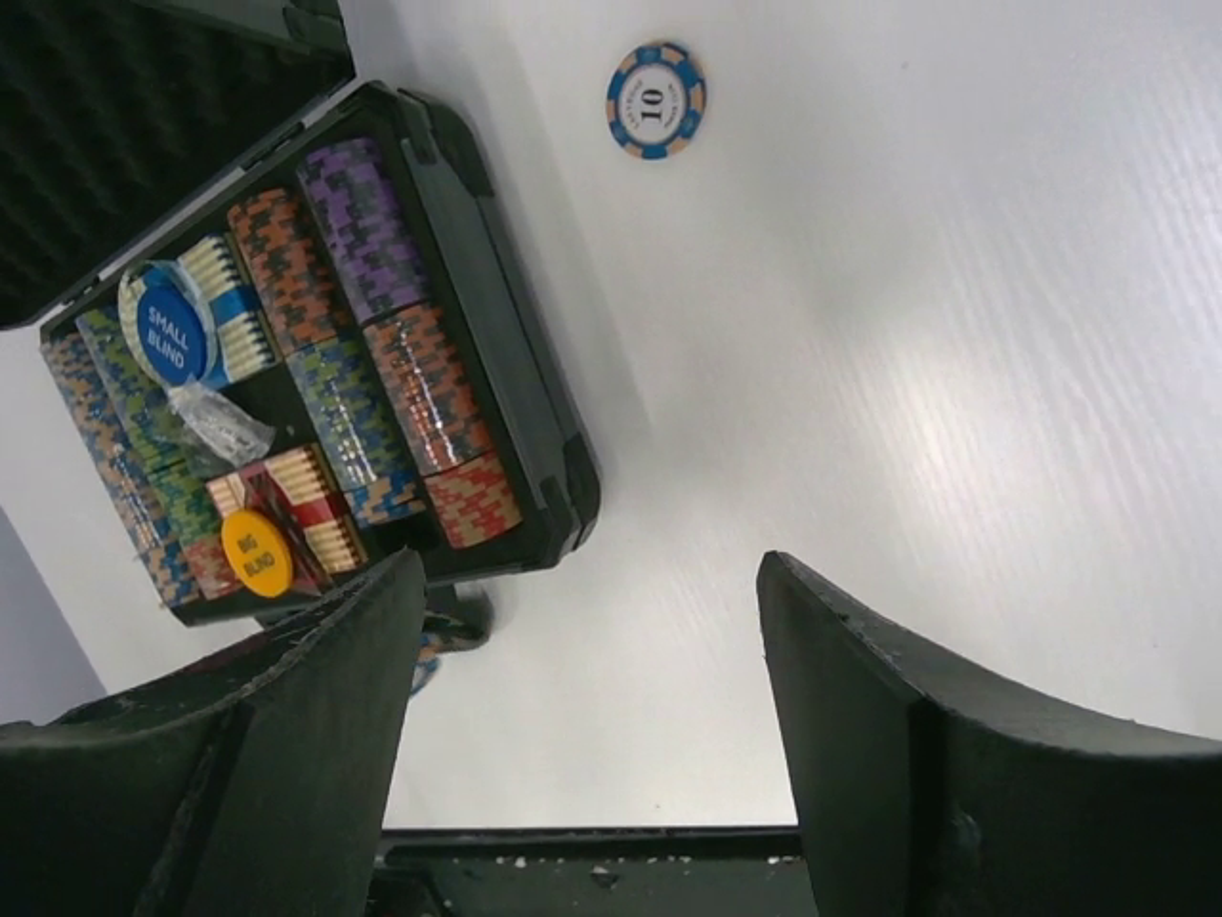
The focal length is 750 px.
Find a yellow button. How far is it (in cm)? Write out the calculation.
Location: (256, 549)
Edges: (237, 511), (279, 594)
Size in pixels = sqrt((279 - 237)**2 + (594 - 511)**2) = 93 px
Actual size ~ 4.8 cm
Depth = focal length * actual size / size in pixels = 750 * 4.8 / 93 = 38.7 cm
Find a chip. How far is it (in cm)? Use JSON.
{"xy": [655, 94], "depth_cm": 28.5}
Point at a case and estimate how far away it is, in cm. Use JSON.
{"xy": [159, 134], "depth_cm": 31.4}
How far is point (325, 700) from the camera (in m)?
0.09
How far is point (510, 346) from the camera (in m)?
0.32
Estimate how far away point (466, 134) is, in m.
0.32
